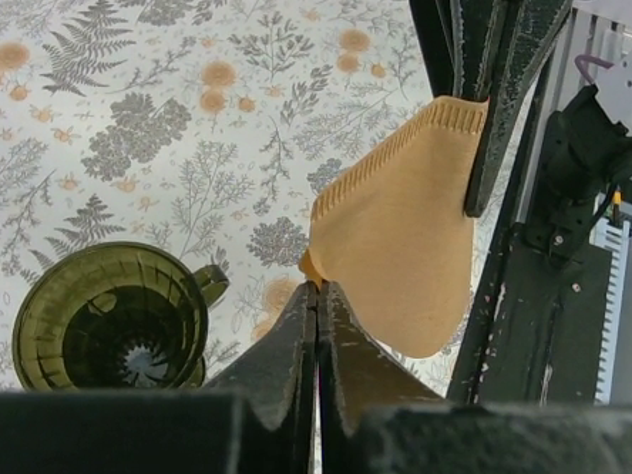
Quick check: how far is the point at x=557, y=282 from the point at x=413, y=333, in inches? 18.0 in
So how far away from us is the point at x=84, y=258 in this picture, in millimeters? 334 mm
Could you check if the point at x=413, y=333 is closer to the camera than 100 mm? no
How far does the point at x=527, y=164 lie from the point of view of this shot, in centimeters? 65.6 cm
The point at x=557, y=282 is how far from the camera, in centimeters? 58.6 cm
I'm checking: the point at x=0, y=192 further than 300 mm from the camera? yes
